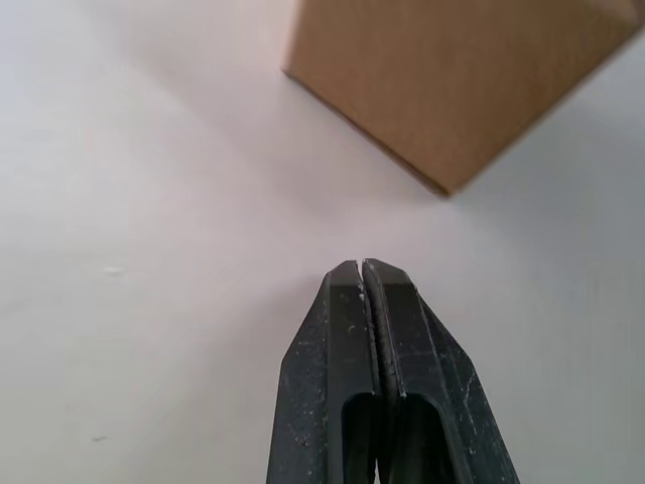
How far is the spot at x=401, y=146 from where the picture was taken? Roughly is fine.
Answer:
5 inches
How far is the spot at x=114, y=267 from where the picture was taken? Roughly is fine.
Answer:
4 inches
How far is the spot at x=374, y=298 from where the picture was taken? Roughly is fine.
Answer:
3 inches
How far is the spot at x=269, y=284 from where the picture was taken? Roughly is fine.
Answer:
4 inches
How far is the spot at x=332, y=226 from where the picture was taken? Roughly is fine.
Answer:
4 inches
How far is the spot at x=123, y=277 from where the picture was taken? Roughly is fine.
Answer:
4 inches
